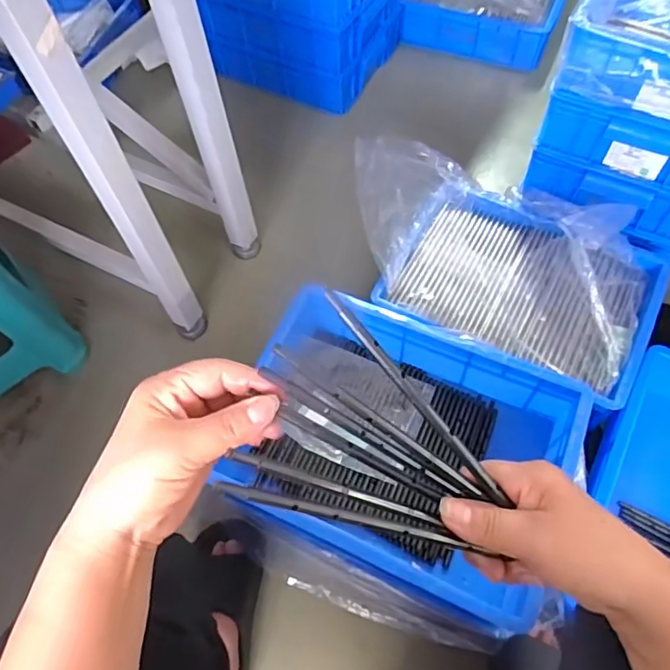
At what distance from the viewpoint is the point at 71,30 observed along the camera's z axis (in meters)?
1.320

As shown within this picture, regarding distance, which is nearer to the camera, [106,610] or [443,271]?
[106,610]

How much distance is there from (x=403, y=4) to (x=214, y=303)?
886 mm

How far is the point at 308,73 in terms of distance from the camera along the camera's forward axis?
122.9 cm

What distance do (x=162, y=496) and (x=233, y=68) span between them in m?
1.295

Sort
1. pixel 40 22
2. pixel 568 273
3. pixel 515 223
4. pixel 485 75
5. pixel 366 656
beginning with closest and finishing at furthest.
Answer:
pixel 40 22, pixel 366 656, pixel 568 273, pixel 515 223, pixel 485 75

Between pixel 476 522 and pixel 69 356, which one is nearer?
pixel 476 522

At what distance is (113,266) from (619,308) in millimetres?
890

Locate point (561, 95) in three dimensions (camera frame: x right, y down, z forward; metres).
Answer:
(0.345, -0.365, 0.838)

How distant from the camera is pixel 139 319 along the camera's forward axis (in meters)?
1.031

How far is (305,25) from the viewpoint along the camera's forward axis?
3.725ft

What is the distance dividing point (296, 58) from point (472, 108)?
0.439 meters

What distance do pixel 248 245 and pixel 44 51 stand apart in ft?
1.860

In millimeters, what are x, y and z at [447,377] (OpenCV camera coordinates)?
(163, 61, 802)

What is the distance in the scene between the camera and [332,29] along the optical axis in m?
1.122

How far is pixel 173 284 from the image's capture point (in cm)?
88.1

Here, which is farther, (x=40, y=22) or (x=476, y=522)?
(x=40, y=22)

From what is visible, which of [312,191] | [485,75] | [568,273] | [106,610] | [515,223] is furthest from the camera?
[485,75]

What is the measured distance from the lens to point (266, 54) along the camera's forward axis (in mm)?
1235

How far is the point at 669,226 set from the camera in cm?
95.3

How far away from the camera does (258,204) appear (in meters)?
1.155

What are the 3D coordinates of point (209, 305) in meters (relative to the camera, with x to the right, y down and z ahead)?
(-0.239, -0.057, 1.049)

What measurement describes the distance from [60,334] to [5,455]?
23.3 cm
